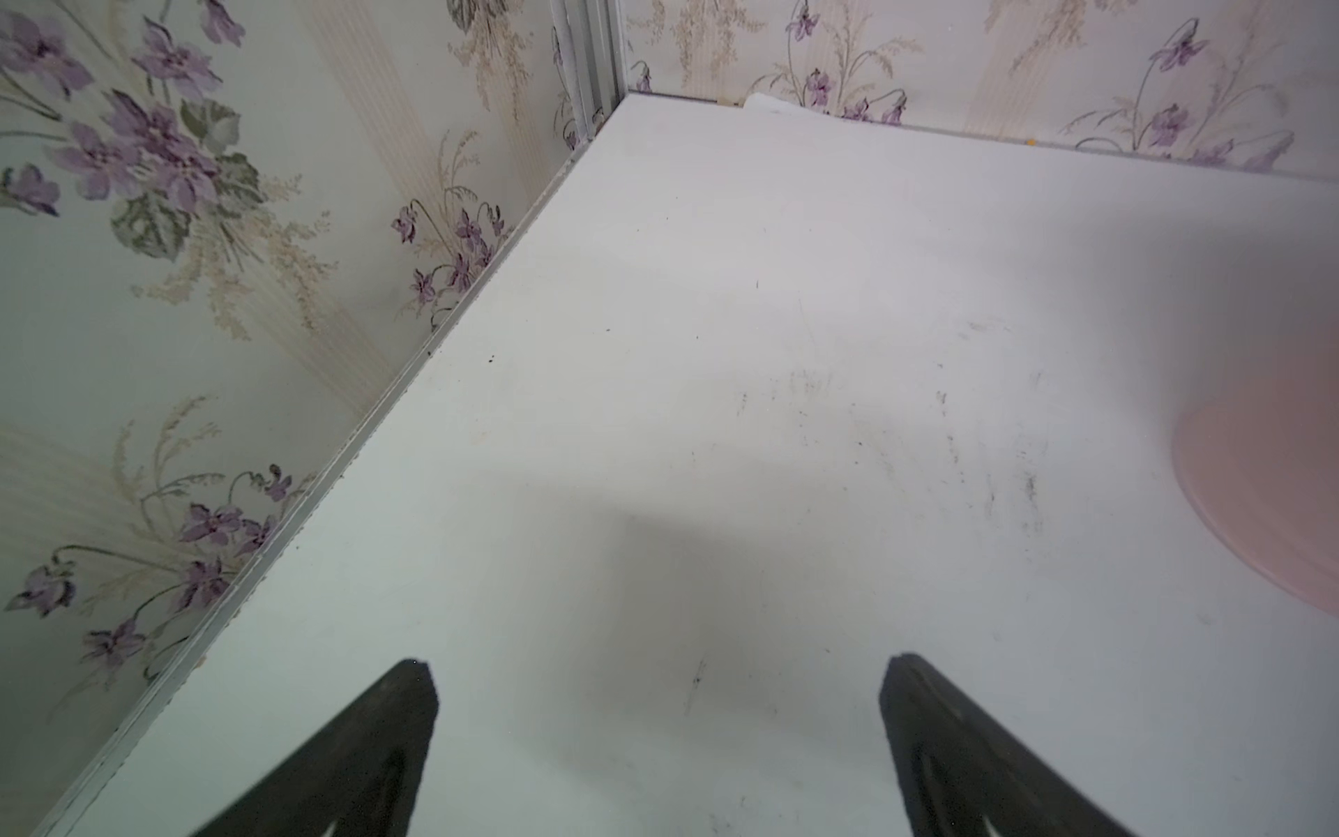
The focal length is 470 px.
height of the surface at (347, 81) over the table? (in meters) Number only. 0.099
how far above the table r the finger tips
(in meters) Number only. 0.087
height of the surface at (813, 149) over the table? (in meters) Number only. 0.000
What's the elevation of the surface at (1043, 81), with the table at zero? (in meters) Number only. 0.023
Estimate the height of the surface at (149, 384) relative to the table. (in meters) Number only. 0.060
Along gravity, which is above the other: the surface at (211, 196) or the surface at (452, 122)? surface at (211, 196)
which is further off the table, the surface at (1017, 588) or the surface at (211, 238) surface at (211, 238)
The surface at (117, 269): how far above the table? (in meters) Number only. 0.096
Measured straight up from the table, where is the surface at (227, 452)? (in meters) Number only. 0.017
